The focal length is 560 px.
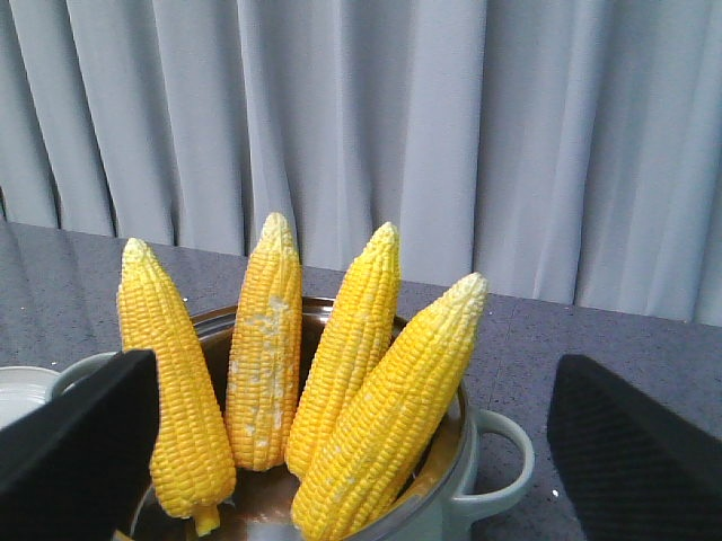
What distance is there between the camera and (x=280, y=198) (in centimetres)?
79.4

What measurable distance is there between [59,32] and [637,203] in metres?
0.816

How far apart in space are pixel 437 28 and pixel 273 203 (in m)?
0.325

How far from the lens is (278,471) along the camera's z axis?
0.385m

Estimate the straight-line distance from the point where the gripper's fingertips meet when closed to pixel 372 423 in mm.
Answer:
196

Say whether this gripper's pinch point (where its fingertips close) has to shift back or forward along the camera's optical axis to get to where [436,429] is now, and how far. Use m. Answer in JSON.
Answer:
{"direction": "forward", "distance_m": 0.192}

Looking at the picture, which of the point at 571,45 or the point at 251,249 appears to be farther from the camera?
the point at 251,249

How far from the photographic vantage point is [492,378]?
576 mm

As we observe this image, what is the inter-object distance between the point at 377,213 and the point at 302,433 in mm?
436

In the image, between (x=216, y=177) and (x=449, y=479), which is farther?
(x=216, y=177)

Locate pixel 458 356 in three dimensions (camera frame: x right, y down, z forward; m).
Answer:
(0.053, 0.057, 0.306)

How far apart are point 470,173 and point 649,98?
200 millimetres

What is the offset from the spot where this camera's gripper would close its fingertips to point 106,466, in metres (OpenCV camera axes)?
(-0.044, 0.007, -0.024)

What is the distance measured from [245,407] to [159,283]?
10.1cm

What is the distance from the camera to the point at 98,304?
738mm

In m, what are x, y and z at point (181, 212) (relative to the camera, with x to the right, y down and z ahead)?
(-0.288, -0.064, 0.893)

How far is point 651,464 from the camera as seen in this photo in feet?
0.285

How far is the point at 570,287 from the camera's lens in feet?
2.299

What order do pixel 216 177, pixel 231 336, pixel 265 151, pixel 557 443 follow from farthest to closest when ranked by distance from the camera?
pixel 216 177 → pixel 265 151 → pixel 231 336 → pixel 557 443

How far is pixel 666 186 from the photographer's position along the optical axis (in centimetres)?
61.9

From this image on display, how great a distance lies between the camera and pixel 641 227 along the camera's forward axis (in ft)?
2.132

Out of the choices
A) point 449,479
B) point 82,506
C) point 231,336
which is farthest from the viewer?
point 231,336

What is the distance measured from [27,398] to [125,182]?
0.433m

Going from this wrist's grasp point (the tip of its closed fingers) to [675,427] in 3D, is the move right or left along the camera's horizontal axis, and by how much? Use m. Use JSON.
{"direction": "right", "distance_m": 0.049}

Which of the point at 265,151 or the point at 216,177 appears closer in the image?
the point at 265,151

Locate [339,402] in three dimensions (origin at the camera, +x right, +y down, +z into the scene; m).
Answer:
(-0.015, 0.097, 0.362)

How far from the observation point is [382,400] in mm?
306
